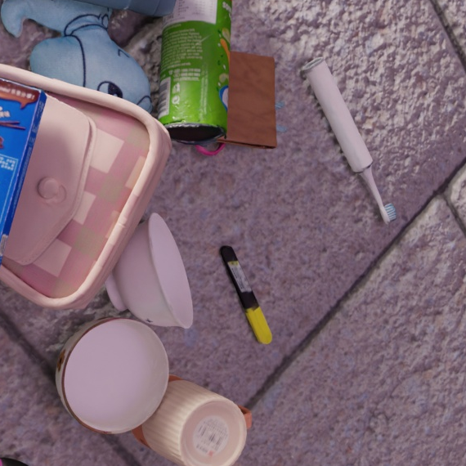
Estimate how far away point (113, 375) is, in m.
0.711
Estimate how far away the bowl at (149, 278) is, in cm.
74.4
